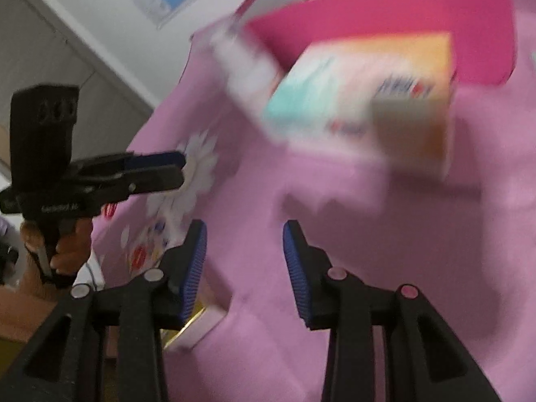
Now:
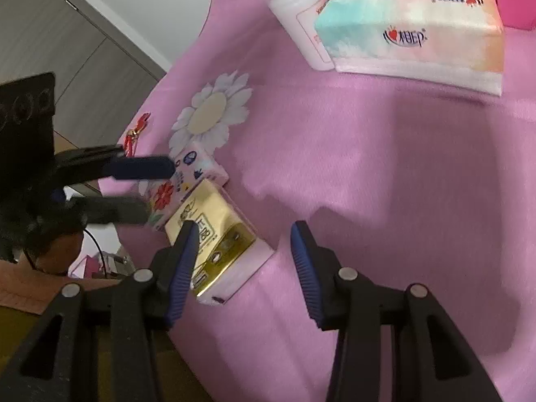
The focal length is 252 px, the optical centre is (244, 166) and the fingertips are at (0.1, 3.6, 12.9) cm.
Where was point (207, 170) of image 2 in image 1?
[173, 240]
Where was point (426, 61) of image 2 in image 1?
[370, 147]
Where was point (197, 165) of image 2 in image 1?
[166, 234]
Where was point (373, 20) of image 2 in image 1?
[315, 112]
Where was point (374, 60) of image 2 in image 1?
[321, 142]
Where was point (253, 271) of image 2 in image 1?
[209, 329]
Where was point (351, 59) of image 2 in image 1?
[300, 140]
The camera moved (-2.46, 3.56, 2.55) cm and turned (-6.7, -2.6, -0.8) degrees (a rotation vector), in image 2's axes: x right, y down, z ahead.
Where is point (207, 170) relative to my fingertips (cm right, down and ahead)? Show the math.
Match in image 1: (173, 240)
Lens distortion: too large to triangulate
Estimated depth ≈ 18.6 cm
Right of the camera = (x − centre x) × depth / focal length = (207 − 244) × 18.6 / 252 = -2.7 cm
Down from the camera = (y − centre y) × depth / focal length = (170 − 166) × 18.6 / 252 = 0.3 cm
From the fingertips = (right, down, depth) − fingertips = (-2.7, 0.3, 18.6) − (0.1, 3.6, 12.9) = (-2.8, -3.3, 5.7) cm
Is that point where the fingertips would close? no
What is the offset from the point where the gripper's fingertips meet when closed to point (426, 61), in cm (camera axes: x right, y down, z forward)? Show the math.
Match in image 1: (370, 147)
Lens distortion: too large to triangulate
Estimated depth ≈ 11.0 cm
Right of the camera ≈ 10.7 cm
Down from the camera ≈ -6.2 cm
From the fingertips = (right, down, depth) − fingertips = (10.7, -6.2, 11.0) − (0.1, 3.6, 12.9) = (10.6, -9.8, -1.9) cm
Is that point where the fingertips would close? no
